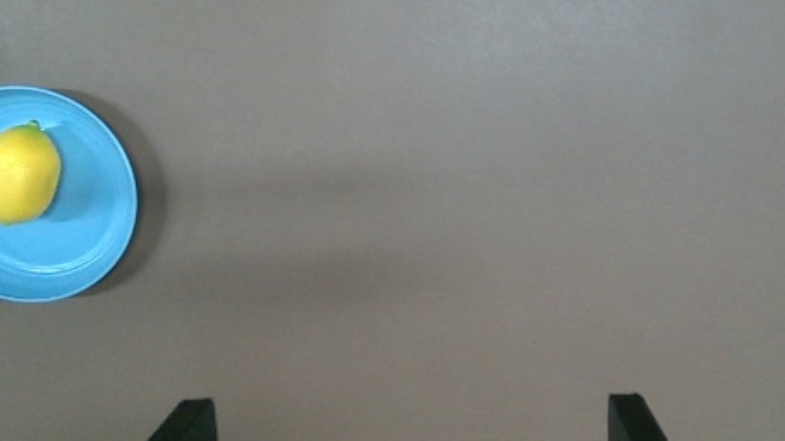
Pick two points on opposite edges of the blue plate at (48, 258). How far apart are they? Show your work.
Real span ~ 19.9 cm
Edge pixels: (24, 86), (24, 301)
Span in pixels = 301 - 86 = 215 px
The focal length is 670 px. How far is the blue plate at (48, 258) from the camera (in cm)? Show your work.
Depth = focal length * real span / span in pixels = 670 * 19.9 / 215 = 62.0 cm
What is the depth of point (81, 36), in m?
0.600
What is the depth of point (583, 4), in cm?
61.3
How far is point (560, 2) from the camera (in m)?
0.612
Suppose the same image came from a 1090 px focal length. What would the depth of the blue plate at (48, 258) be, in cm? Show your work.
Depth = focal length * real span / span in pixels = 1090 * 19.9 / 215 = 100.9 cm
